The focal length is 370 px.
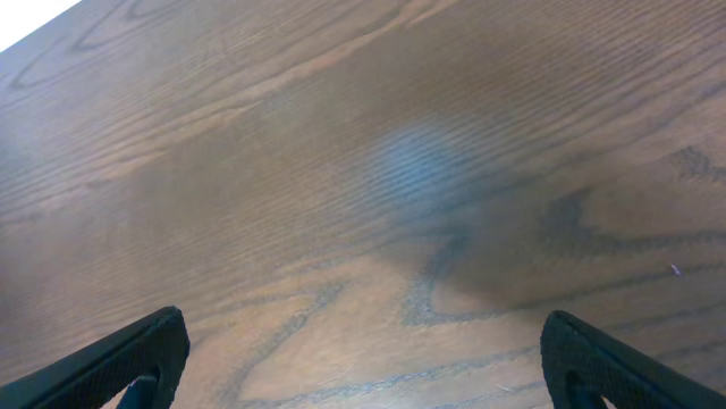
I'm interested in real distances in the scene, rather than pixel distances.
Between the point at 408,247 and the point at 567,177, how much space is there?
0.10 meters

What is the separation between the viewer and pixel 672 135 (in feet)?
0.68

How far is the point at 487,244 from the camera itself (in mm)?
220

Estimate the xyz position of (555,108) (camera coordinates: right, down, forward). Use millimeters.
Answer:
(125, -60, 235)

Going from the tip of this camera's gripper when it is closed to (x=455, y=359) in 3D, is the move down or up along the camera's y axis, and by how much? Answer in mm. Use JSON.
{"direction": "down", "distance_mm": 52}

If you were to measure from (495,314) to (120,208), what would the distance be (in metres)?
0.33

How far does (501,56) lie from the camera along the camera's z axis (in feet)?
0.85

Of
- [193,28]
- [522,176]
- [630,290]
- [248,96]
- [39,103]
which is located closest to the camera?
[630,290]

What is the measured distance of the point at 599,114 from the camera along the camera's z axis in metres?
0.22

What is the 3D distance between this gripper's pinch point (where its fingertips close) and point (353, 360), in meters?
0.14

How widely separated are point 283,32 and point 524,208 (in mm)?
271

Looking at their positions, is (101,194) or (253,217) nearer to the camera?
(253,217)

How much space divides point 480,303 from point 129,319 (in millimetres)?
266

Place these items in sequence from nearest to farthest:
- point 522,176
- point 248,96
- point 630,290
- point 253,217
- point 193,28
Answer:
point 630,290 → point 522,176 → point 253,217 → point 248,96 → point 193,28

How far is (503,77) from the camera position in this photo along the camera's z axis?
0.25 meters

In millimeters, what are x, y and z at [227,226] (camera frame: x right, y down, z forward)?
(-104, 19, 289)

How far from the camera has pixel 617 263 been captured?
0.19 metres

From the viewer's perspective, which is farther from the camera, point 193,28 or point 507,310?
point 193,28

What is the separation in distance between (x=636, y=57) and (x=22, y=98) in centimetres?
66.5

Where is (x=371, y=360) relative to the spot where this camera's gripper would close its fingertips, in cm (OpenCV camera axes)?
(0.7, 5.9, 12.4)

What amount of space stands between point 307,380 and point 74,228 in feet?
0.94

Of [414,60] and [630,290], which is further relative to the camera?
[414,60]

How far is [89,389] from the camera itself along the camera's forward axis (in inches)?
2.59

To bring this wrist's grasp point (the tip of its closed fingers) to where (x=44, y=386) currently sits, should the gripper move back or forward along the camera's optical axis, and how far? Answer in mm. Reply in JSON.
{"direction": "back", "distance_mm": 32}

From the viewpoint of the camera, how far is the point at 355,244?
24.8 centimetres

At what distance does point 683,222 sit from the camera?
19.1 centimetres

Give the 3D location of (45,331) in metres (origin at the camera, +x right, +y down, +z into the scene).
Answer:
(-0.271, 0.111, 0.315)
